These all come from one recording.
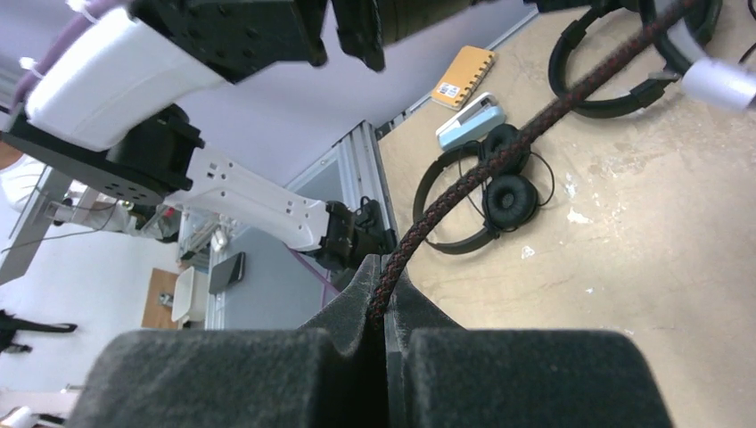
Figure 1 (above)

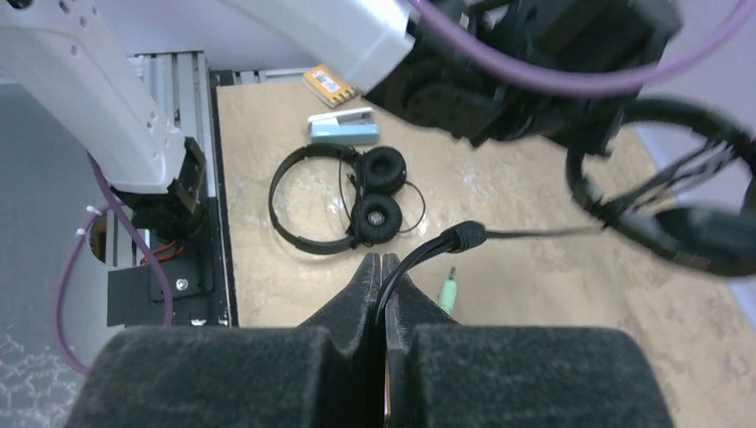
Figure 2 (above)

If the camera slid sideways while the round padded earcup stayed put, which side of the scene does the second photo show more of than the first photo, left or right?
right
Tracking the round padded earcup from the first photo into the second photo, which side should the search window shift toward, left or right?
left
